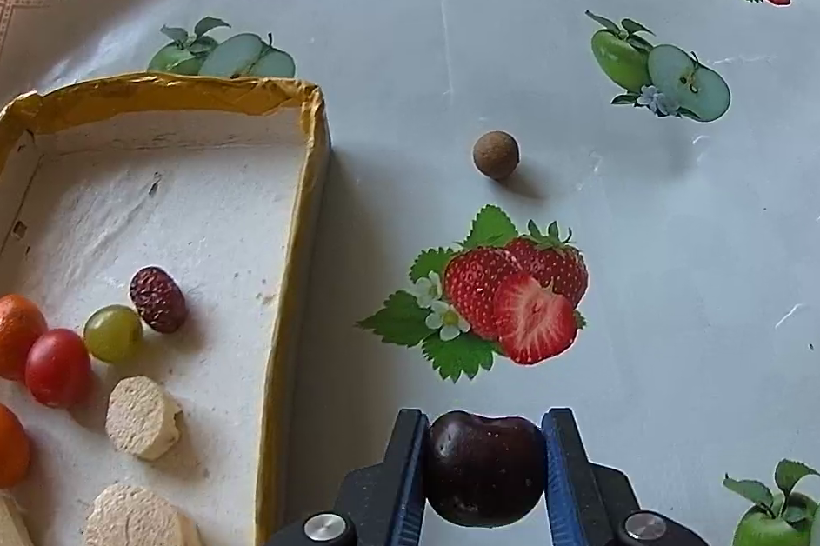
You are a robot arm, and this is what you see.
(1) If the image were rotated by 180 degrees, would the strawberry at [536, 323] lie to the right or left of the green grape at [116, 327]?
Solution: Left
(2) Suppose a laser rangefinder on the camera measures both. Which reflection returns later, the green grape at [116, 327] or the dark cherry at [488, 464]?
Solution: The green grape
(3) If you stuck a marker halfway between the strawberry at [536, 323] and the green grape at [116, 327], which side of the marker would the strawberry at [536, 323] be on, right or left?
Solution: Right
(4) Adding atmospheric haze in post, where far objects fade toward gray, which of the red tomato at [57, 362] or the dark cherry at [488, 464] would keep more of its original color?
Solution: The dark cherry
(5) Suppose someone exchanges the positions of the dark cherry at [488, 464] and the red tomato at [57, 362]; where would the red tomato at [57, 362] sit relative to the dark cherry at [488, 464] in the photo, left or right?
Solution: Right
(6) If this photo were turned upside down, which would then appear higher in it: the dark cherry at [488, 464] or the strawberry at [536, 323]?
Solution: The dark cherry
